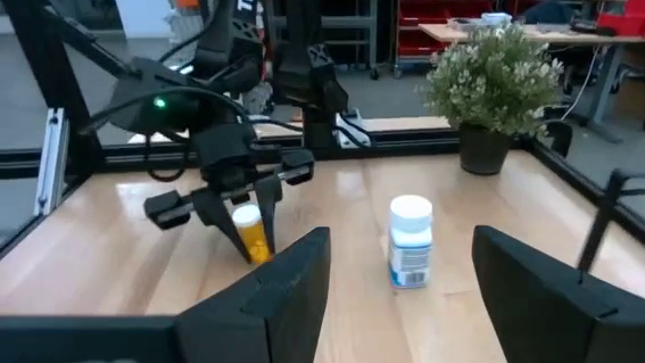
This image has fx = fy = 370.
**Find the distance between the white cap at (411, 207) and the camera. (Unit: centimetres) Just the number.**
34.3

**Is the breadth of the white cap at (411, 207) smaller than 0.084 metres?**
yes

